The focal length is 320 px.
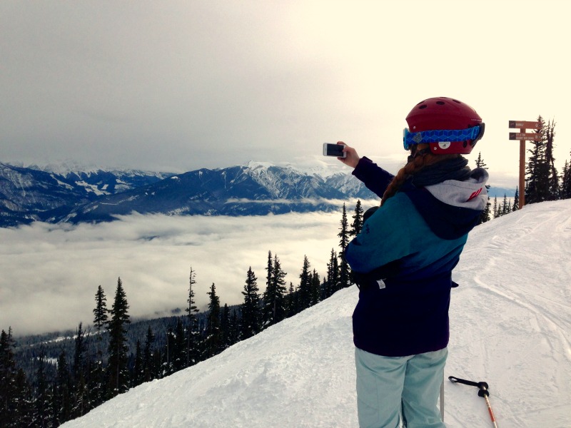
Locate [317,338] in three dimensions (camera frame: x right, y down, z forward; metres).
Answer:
(0.71, 2.79, 7.12)

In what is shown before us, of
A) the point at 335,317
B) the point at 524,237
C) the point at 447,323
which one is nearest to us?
the point at 447,323

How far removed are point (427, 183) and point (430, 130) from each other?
42cm

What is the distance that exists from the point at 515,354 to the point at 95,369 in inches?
2321

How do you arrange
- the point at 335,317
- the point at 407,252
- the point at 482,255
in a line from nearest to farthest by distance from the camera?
1. the point at 407,252
2. the point at 335,317
3. the point at 482,255

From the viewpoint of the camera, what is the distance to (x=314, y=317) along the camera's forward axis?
33.3 ft

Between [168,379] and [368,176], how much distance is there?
31.0 feet

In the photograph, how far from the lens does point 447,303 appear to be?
2504 mm

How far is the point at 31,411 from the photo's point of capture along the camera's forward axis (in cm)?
4866

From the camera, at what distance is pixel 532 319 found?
606 cm

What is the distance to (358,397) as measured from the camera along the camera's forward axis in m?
2.43

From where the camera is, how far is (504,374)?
464 centimetres

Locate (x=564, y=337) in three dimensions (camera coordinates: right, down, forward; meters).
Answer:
(4.71, 2.09, 5.36)

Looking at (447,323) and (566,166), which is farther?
(566,166)

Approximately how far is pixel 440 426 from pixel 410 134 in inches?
92.4

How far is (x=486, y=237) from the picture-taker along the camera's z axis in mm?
15195

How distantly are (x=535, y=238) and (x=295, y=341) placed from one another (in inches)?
458

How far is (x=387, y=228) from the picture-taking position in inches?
78.8

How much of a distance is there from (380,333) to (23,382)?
2472 inches

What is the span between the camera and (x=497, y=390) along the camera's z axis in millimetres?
4328

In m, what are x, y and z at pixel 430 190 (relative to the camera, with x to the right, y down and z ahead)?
(0.92, -0.15, 2.02)

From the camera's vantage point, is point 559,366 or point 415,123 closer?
point 415,123

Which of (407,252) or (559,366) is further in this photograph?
(559,366)
